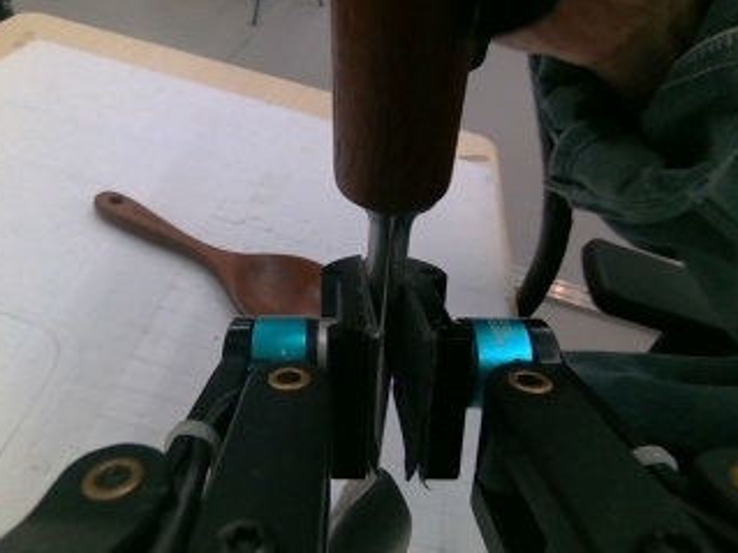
[INFO] depth of the point at 294,350: 8.3 centimeters
[INFO] viewer distance to the point at 218,350: 29.9 centimeters
[INFO] camera depth of the point at 623,373: 39.2 centimeters
